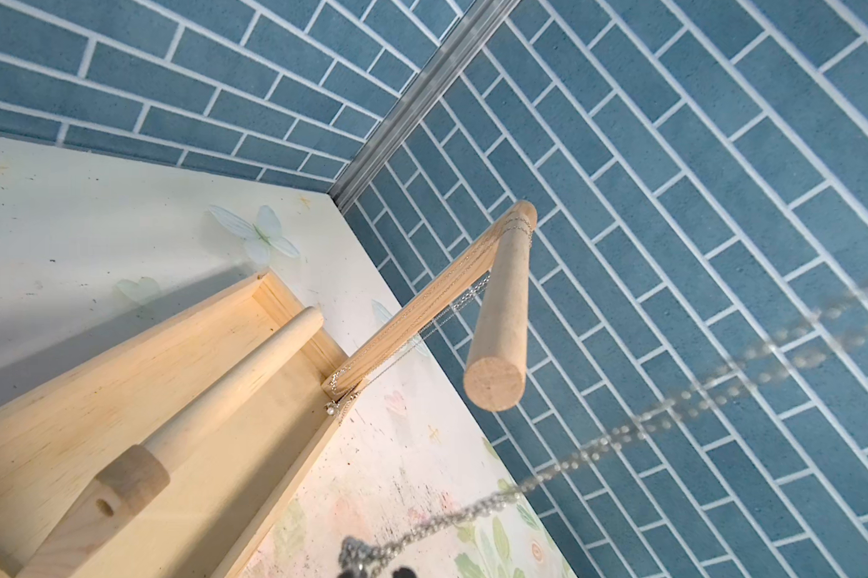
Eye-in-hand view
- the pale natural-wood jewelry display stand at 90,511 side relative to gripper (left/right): left
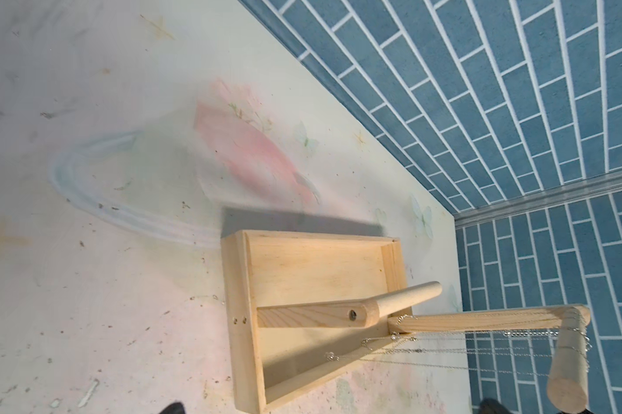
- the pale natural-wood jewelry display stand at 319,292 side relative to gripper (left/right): left
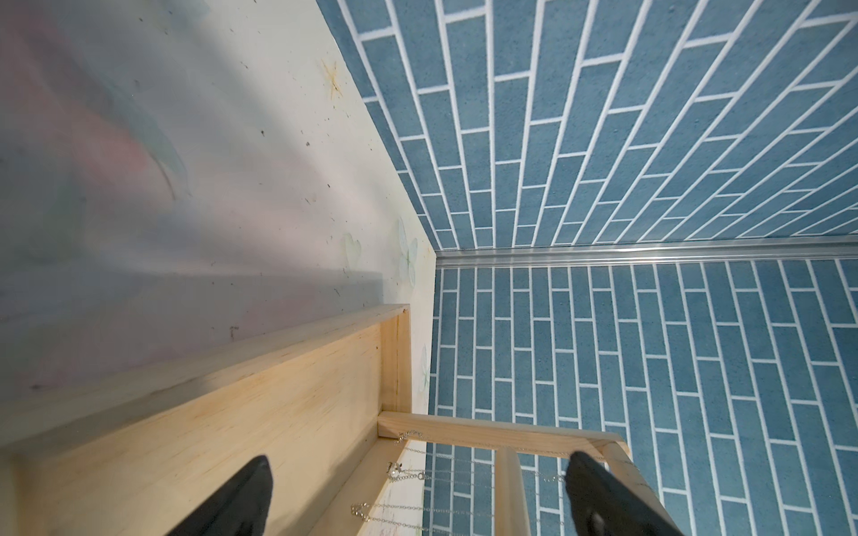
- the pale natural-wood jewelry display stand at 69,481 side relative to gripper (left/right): left
